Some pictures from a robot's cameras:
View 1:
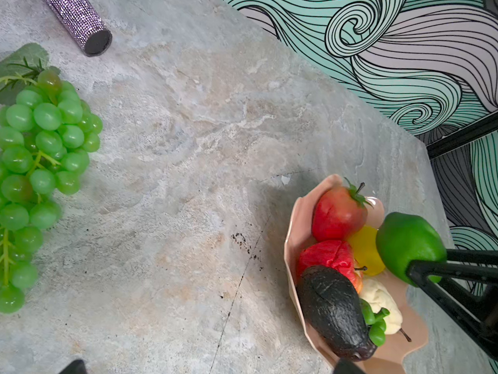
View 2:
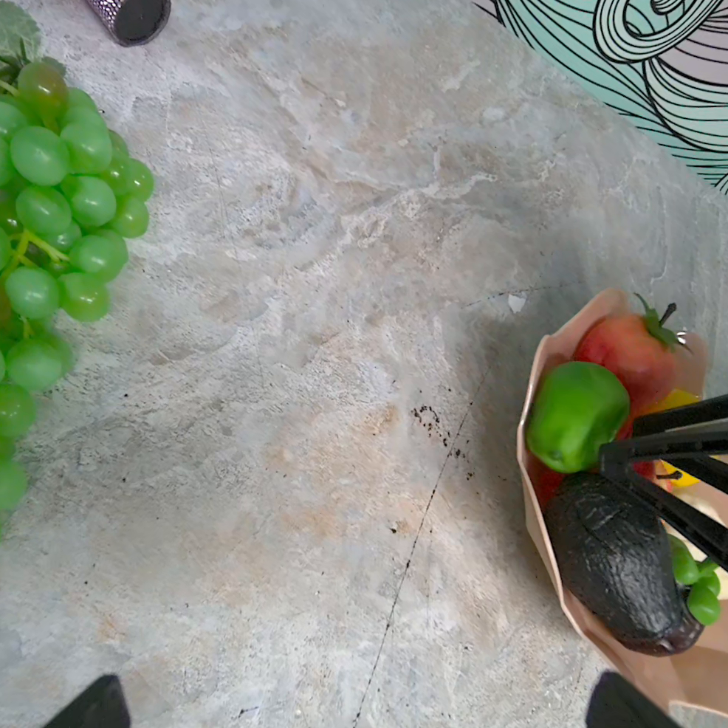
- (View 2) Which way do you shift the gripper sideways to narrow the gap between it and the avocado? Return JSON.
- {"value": "right"}
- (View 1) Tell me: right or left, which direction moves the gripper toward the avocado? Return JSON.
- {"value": "right"}
